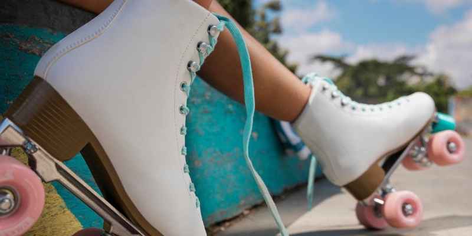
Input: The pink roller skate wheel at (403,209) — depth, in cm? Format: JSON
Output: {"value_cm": 95.8}
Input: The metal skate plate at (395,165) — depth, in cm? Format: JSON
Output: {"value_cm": 99.2}
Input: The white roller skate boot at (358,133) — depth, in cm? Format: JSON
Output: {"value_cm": 92.9}
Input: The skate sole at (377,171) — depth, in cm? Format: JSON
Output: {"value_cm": 96.0}
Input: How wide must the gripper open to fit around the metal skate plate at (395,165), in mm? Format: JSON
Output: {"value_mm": 67}
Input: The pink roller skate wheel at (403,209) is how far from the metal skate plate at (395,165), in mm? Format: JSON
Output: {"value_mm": 74}
